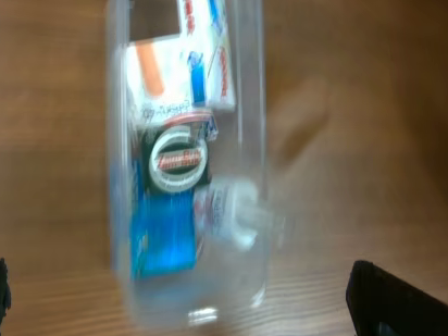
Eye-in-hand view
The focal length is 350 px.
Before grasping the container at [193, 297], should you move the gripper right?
yes
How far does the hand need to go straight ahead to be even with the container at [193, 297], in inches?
8.4 in
